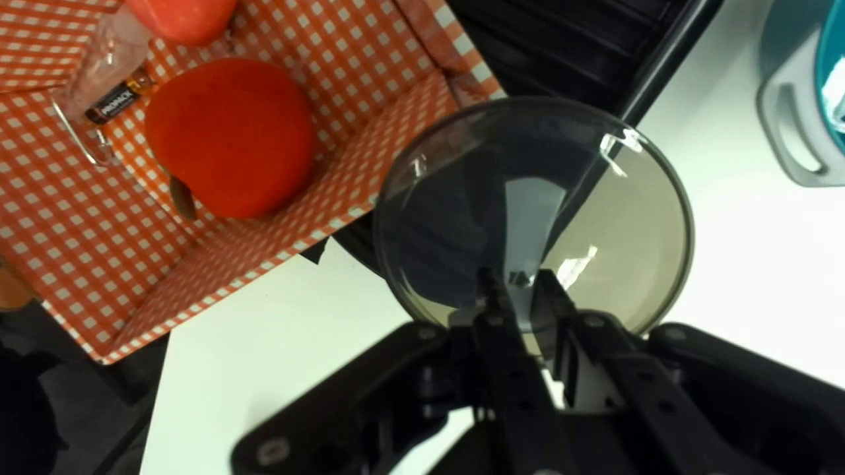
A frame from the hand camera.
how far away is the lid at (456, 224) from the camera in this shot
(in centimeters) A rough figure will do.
It's roughly 17 cm from the lens.

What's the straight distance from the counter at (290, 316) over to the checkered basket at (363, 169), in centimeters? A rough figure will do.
About 22 cm.

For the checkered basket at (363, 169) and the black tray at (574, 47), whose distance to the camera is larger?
The black tray lies farther out.

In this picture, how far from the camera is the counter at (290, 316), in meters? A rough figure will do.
0.40 m.

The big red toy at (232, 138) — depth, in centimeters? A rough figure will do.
It's 22 cm away.

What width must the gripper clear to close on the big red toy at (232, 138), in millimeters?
Looks like 75 mm.

